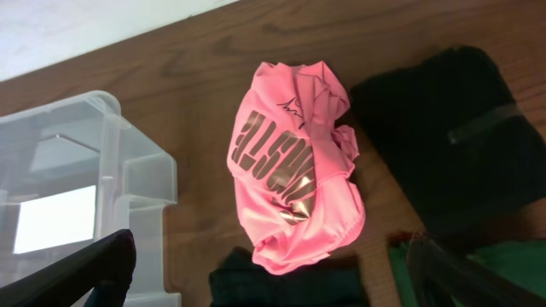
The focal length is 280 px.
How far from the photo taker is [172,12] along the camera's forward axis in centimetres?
43.1

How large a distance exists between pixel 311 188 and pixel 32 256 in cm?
38.0

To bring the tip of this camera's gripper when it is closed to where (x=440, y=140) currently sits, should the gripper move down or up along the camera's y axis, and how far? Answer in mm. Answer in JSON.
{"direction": "up", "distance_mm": 46}

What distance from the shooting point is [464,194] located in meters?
0.251

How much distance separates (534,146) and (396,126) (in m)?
0.116

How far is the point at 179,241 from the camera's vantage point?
0.330 m

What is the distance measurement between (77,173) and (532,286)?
51.2cm

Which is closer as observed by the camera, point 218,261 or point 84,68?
point 218,261

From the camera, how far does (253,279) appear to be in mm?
286

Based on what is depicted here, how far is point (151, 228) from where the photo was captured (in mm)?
342

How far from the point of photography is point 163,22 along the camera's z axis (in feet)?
1.467

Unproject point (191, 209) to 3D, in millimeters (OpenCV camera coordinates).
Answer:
(-97, 70, 340)

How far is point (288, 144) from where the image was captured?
292 mm

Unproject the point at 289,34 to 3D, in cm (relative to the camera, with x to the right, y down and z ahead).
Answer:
(2.7, -16.8, 39.4)

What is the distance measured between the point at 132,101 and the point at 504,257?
1.558 ft

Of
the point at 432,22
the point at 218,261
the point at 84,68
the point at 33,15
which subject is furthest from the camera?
the point at 84,68

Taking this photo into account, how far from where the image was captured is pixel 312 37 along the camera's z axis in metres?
0.383

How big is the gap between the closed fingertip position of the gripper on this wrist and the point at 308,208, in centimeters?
17.6

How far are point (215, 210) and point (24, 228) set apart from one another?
0.278 meters

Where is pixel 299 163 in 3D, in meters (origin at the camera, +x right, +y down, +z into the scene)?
(0.029, 0.011, 0.281)

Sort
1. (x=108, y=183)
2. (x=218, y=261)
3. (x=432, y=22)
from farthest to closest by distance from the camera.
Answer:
1. (x=432, y=22)
2. (x=218, y=261)
3. (x=108, y=183)

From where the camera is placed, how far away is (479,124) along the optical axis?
260 millimetres

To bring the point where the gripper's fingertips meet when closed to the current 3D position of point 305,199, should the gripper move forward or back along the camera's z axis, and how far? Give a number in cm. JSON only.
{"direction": "forward", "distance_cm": 17.0}

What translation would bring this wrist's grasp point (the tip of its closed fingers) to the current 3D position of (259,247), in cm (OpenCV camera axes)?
(-1.1, 6.3, 18.9)

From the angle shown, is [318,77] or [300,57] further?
[300,57]

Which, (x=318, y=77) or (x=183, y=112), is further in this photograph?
(x=183, y=112)

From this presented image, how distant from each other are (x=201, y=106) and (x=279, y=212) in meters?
0.198
